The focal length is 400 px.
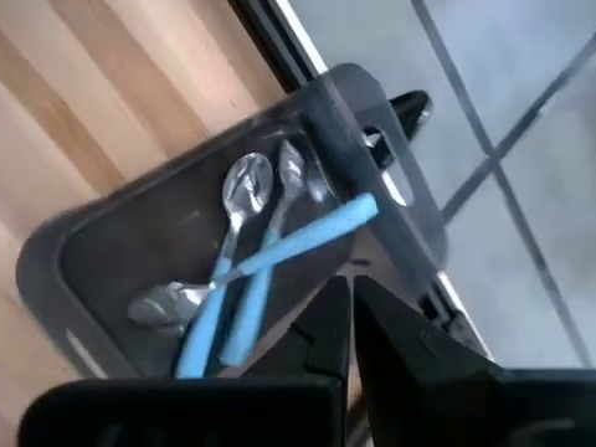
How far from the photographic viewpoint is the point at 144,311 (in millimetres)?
239

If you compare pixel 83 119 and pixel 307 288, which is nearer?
pixel 83 119

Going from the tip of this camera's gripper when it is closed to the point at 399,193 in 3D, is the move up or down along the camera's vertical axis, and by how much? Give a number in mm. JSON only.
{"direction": "up", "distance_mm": 38}

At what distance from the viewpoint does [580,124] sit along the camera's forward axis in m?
2.213

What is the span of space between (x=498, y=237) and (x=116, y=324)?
1866 mm

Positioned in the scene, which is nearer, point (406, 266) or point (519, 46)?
point (406, 266)

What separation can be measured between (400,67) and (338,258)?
1402 mm

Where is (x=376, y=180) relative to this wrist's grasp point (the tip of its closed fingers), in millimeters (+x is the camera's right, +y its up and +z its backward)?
(37, 47, -153)

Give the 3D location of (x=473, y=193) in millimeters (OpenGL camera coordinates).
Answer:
(761, 131, -1709)

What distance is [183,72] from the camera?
0.254m

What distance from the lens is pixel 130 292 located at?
23.6 centimetres

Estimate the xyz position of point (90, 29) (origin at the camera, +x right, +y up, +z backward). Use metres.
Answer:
(-0.116, 0.109, -0.229)

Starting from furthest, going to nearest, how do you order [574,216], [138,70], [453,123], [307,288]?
[574,216]
[453,123]
[307,288]
[138,70]

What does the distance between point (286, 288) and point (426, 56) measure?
1580mm

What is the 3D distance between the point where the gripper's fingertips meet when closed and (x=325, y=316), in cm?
3.2

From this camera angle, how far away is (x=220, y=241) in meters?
0.263

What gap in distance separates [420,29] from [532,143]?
0.869 meters

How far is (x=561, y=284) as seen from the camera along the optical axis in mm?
2066

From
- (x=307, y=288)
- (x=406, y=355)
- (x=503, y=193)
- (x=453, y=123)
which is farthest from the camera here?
(x=503, y=193)

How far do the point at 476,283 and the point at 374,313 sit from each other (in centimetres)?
180.3

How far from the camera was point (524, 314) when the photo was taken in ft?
6.172

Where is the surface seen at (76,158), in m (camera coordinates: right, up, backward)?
(-0.121, 0.036, -0.224)

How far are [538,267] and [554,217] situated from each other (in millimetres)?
300

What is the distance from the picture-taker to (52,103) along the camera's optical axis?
0.219 m

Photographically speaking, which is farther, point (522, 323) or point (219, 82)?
point (522, 323)

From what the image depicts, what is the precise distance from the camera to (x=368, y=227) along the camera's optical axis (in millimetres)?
291

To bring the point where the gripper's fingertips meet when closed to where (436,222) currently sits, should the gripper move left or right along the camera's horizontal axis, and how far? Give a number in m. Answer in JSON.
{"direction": "right", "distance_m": 0.075}
